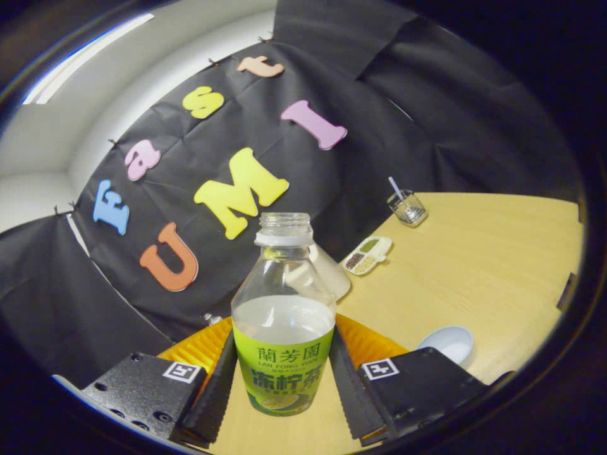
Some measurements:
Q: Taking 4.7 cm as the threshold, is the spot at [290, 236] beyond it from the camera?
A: yes
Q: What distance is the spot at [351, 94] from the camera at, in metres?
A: 0.737
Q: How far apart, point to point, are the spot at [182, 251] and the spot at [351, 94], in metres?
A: 1.157
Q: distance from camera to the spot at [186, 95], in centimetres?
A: 72.3
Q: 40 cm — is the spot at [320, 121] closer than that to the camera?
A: no
